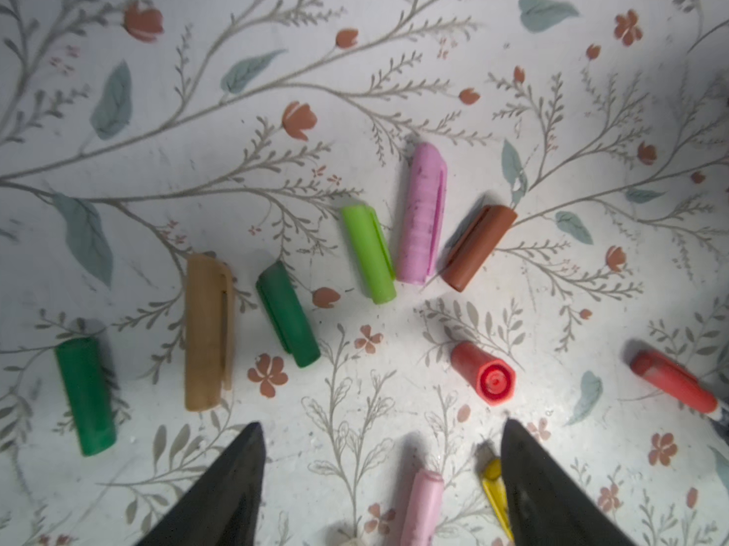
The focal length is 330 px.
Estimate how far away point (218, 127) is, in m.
0.14
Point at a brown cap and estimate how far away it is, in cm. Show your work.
Pixel: (490, 226)
Endpoints: (447, 283), (504, 206)
Size in the image = sqrt((504 - 447)^2 + (283 - 206)^2) = 96 px
Actual size ≈ 4.1 cm
Depth = focal length * actual size / size in the image = 330 * 4.1 / 96 = 14.1 cm
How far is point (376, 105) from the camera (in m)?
0.15
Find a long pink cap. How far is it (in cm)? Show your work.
Pixel: (428, 170)
Endpoints: (413, 284), (434, 147)
Size in the image = sqrt((434 - 413)^2 + (284 - 147)^2) = 139 px
Actual size ≈ 5.6 cm
Depth = focal length * actual size / size in the image = 330 * 5.6 / 139 = 13.3 cm
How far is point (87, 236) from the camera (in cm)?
13.7
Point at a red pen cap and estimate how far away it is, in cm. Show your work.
Pixel: (487, 372)
Endpoints: (458, 345), (511, 397)
Size in the image = sqrt((511 - 458)^2 + (397 - 345)^2) = 74 px
Actual size ≈ 2.9 cm
Depth = focal length * actual size / size in the image = 330 * 2.9 / 74 = 12.9 cm
